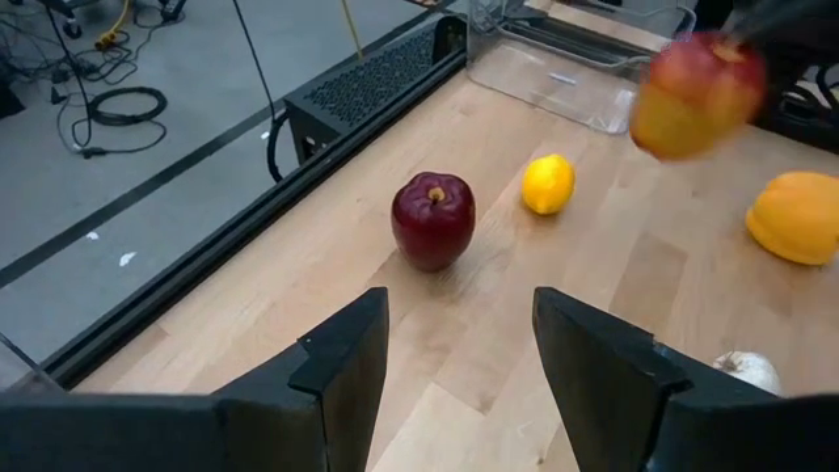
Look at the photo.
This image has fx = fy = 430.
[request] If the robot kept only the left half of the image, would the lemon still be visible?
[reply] No
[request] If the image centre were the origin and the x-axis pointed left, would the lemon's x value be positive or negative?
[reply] Negative
